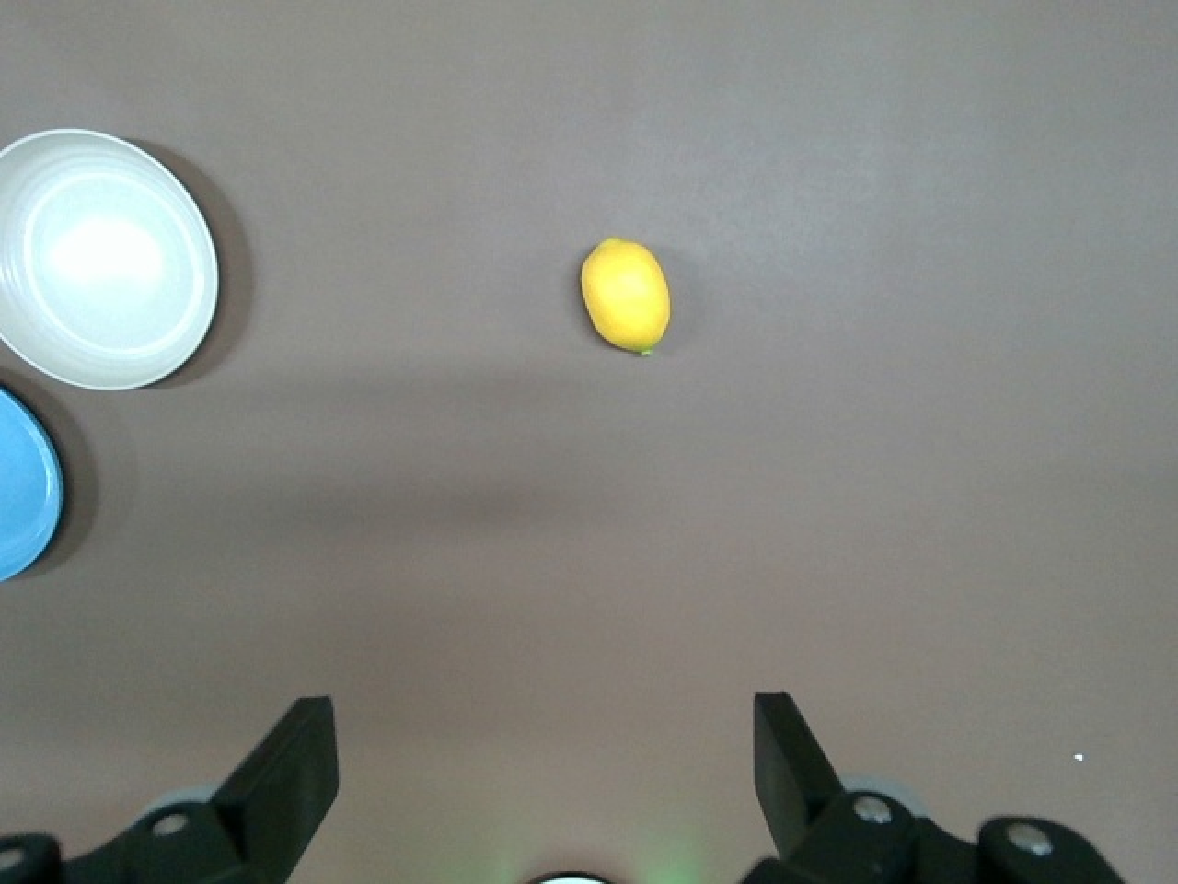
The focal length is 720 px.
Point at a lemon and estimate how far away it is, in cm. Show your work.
Location: (624, 295)
Endpoints: (625, 240), (625, 350)
Apparent span = 350 - 240 = 110 px
Real span: about 8.2 cm
Depth = focal length * real span / apparent span = 720 * 8.2 / 110 = 53.7 cm
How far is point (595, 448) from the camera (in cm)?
59.6
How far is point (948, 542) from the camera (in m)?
0.61
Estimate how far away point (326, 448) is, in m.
0.60
